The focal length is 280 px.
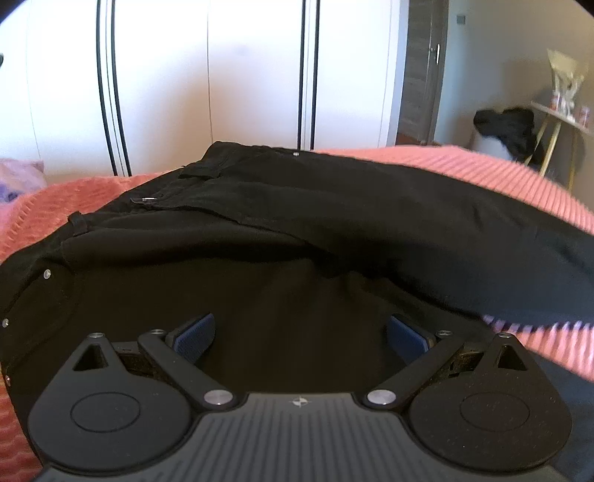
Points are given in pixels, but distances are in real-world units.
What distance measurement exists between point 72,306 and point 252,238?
140 millimetres

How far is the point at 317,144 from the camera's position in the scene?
3.834ft

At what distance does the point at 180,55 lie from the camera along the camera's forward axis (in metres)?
0.727

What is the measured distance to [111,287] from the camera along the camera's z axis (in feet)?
0.494

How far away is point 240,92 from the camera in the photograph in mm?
914

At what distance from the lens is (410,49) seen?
2.054m

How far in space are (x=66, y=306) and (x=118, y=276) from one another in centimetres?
5.0

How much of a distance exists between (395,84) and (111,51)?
4.084ft

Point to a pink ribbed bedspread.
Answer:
[483,167]

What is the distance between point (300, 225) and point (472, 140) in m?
2.018

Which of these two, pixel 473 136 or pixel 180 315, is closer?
pixel 180 315

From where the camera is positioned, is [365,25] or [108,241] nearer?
[108,241]

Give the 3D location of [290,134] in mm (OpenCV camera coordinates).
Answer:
(-40, -476, 1098)

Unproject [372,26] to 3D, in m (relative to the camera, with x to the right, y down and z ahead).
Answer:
(0.322, -0.980, 0.897)

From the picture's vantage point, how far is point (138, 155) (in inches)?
35.14

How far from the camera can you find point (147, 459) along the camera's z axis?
0.034 m

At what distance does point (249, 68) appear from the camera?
2.839 feet

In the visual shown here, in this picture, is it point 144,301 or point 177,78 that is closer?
point 144,301
